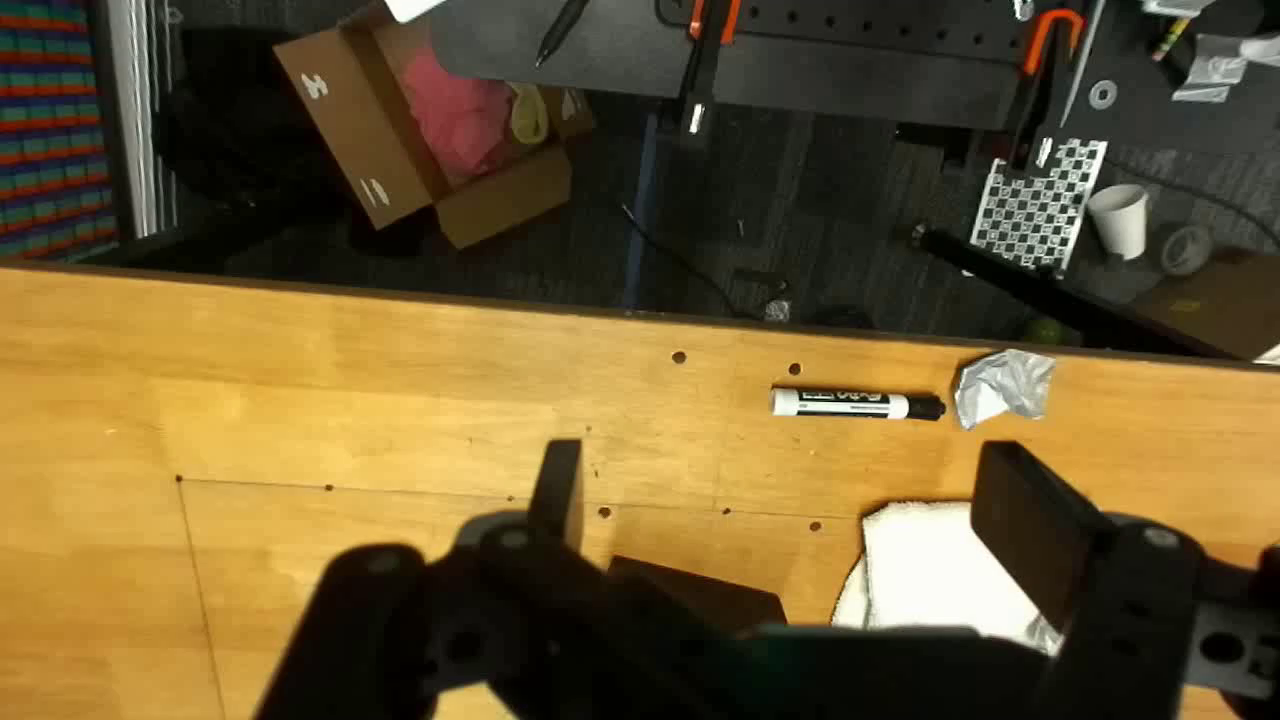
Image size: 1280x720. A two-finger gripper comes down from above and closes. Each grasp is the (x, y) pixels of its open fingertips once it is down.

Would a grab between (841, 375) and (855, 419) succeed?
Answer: Yes

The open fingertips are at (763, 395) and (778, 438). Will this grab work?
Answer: No

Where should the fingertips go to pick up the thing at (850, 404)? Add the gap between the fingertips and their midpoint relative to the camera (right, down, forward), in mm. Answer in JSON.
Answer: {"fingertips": [[851, 422], [860, 376]], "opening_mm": 35, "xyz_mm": [147, 24, 506]}

